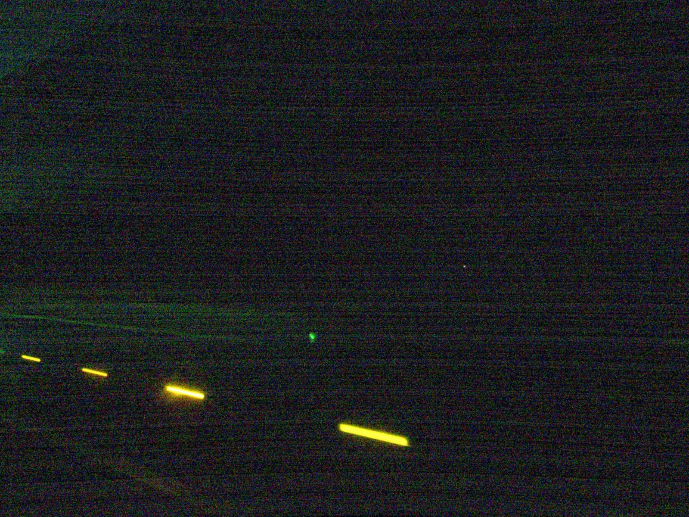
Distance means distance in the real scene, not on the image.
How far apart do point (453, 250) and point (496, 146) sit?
1.72 ft

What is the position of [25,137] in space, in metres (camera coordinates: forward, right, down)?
(5.06, -3.66, -1.34)

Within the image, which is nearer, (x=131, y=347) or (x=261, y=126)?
(x=261, y=126)

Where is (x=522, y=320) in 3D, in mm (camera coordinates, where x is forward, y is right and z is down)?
(1917, 825, 276)

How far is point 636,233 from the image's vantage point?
1.70 meters

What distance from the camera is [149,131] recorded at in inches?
143

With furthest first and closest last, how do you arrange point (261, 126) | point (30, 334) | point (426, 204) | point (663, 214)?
1. point (30, 334)
2. point (261, 126)
3. point (426, 204)
4. point (663, 214)

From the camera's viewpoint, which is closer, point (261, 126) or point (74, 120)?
point (261, 126)

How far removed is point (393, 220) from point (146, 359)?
253 centimetres

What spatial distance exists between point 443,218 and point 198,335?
6.68 ft

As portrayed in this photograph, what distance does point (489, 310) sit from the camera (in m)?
2.02

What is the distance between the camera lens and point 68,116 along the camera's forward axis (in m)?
4.48

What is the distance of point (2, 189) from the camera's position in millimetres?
5402

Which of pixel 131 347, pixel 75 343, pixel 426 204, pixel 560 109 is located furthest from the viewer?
pixel 75 343

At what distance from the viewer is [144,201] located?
12.1 ft

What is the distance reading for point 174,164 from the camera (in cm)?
340

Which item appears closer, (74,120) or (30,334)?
(74,120)

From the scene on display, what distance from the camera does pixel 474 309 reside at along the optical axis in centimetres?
205

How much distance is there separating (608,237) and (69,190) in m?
4.69

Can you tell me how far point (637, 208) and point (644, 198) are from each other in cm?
6

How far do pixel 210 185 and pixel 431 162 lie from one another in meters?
1.77

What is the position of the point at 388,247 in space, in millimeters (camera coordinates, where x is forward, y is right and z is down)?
(2384, 252, -58)

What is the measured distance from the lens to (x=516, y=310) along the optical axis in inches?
77.6
